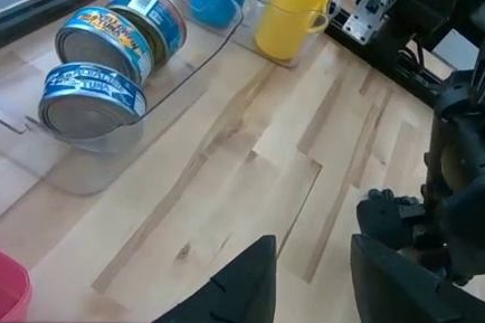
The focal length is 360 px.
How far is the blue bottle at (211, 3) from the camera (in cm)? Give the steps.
Actual span: about 7.3 cm
Endpoints: (190, 3), (243, 3)
Span in the image = 243 - 190 = 53 px
Distance = focal length * actual span / span in the image = 360 * 7.3 / 53 = 49.6 cm
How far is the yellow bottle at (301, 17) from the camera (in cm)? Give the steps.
Actual span: about 8.3 cm
Endpoints: (269, 5), (325, 27)
Span in the image = sqrt((325 - 269)^2 + (27 - 5)^2) = 60 px
Distance = focal length * actual span / span in the image = 360 * 8.3 / 60 = 49.8 cm
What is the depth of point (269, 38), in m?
0.518
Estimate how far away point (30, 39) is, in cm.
38.9
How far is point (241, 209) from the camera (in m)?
0.393
